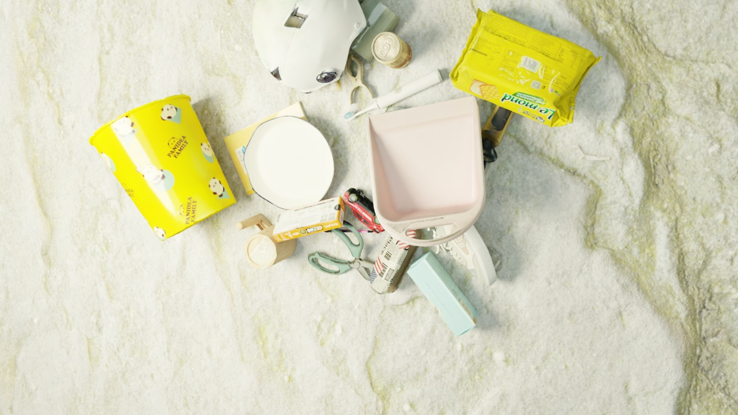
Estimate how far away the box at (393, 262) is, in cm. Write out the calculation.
Opposite edges: (397, 240), (373, 290)
Physical size ≈ 11.6 cm
Size in the image = √((397 − 373)² + (290 − 240)²) = 55 px
Focal length ≈ 530 px
Depth = focal length × physical size ÷ size in the image = 530 × 11.6 ÷ 55 = 111.8 cm
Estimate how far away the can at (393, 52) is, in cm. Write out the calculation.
Opposite edges: (371, 50), (411, 50)
Physical size ≈ 7.9 cm
Size in the image = 411 − 371 = 40 px
Depth = focal length × physical size ÷ size in the image = 530 × 7.9 ÷ 40 = 104.7 cm
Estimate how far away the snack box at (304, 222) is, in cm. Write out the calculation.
Opposite edges: (274, 227), (344, 211)
Physical size ≈ 15.3 cm
Size in the image = √((344 − 274)² + (227 − 211)²) = 72 px
Depth = focal length × physical size ÷ size in the image = 530 × 15.3 ÷ 72 = 112.6 cm
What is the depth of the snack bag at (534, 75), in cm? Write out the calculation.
Opposite edges: (465, 45), (578, 91)
Physical size ≈ 22.6 cm
Size in the image = √((578 − 465)² + (91 − 45)²) = 122 px
Depth = focal length × physical size ÷ size in the image = 530 × 22.6 ÷ 122 = 98.2 cm
